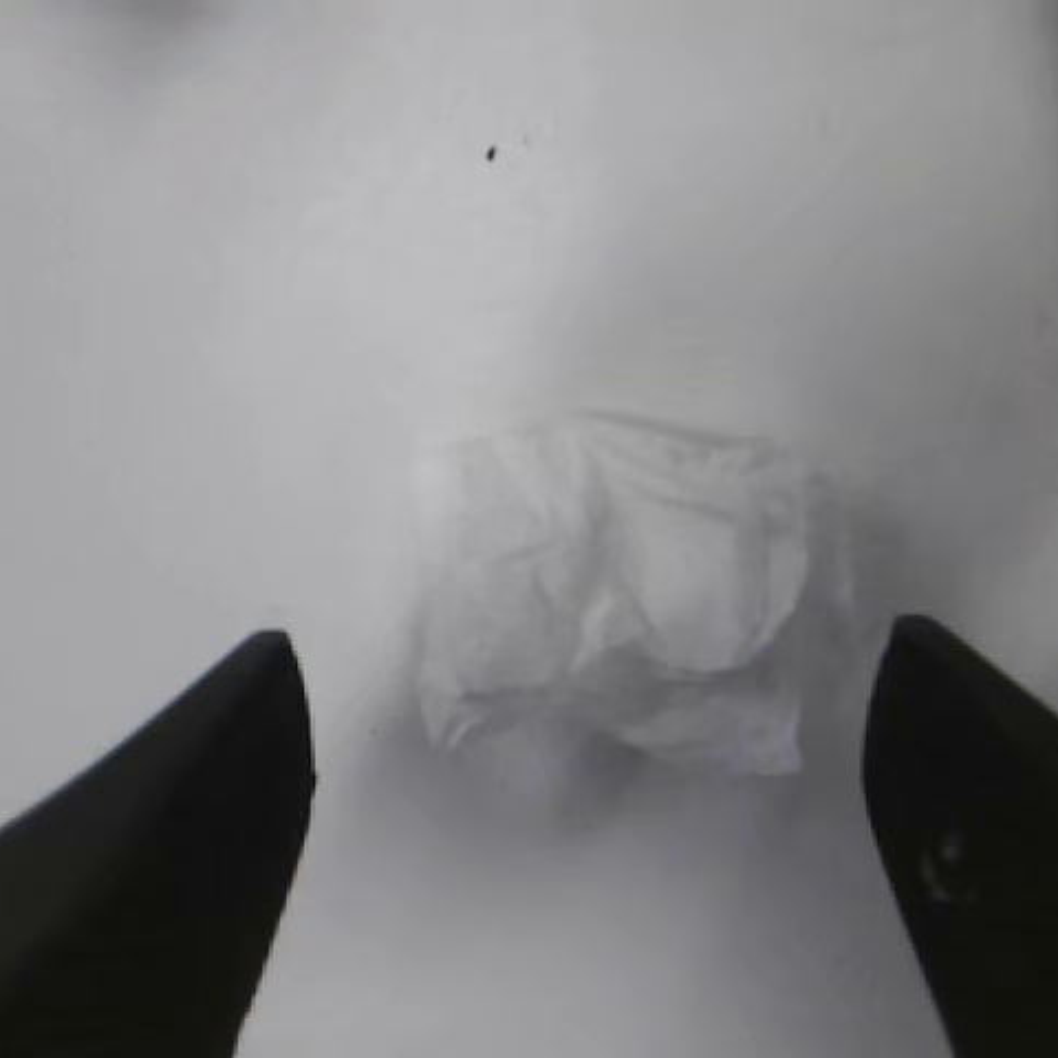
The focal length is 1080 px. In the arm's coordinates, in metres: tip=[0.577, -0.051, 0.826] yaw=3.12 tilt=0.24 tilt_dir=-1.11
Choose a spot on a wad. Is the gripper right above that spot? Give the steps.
Wad: at (618, 585)
Spot straight below the gripper: (612, 623)
Offset right in the picture ≈ 0.001 m
Offset up in the picture ≈ 0.005 m
Picture right, in the arm's axes = (cos(yaw), sin(yaw)) = (cos(3.12), sin(3.12)) = (-1.000, 0.022)
Picture up, in the arm's axes = (-sin(yaw), cos(yaw)) = (-0.022, -1.000)
Move = offset right × picture right + offset up × picture up = 0.001 × (-1.000, 0.022) + 0.005 × (-0.022, -1.000) = (-0.001, -0.005) m
New position = tip + move = (0.577, -0.051) + (-0.001, -0.005) = (0.576, -0.056) m
Distance to move = √((-0.001)² + (-0.005)²) = 0.005 m
Lined up (within 0.02 m)? 0.005 < 0.02, so yes
